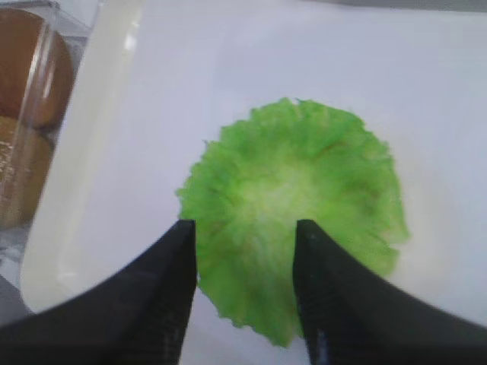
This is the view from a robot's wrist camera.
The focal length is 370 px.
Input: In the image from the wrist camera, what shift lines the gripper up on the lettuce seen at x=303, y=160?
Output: Right: 0.029 meters, up: 0.007 meters.
